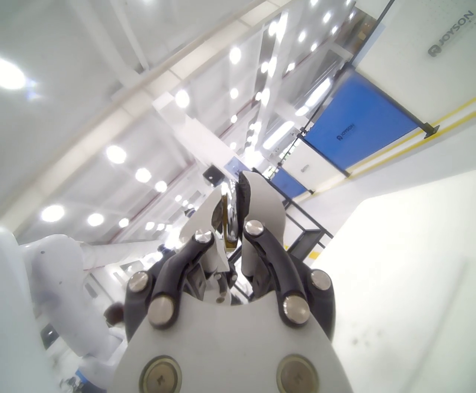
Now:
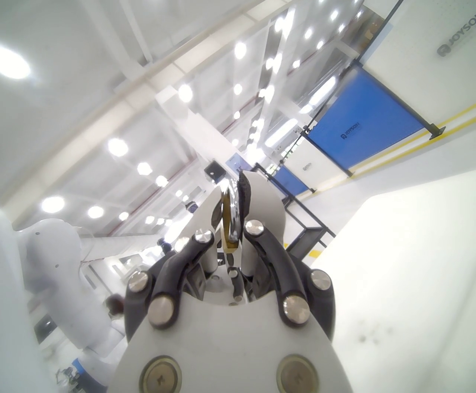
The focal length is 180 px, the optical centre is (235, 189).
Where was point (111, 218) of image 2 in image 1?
[110, 225]
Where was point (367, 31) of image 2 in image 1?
[360, 32]
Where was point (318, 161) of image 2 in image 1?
[315, 163]
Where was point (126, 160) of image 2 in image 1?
[125, 167]
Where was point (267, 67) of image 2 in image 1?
[263, 71]
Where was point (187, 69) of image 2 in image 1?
[183, 76]
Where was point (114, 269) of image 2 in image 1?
[115, 276]
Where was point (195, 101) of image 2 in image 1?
[192, 106]
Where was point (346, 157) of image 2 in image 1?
[342, 158]
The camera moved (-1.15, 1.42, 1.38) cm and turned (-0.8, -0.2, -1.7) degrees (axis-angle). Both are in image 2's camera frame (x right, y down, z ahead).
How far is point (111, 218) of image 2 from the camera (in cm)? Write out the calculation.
In image 1: (110, 225)
Lens distortion: small
Corrected for the turn = (110, 225) rotated by (0.8, 0.2, 1.7) degrees = (110, 219)
Shift in x = 110 − 111 = -1 px, too small to triangulate
Depth ≈ 446.2 cm
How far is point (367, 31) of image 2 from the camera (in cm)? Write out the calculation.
In image 1: (360, 32)
Lens distortion: too large to triangulate
Depth ≈ 392.7 cm
